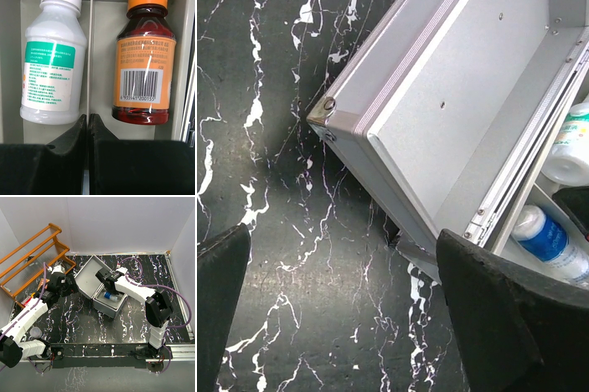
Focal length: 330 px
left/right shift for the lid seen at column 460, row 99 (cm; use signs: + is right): +9
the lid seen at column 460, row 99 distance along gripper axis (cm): 14
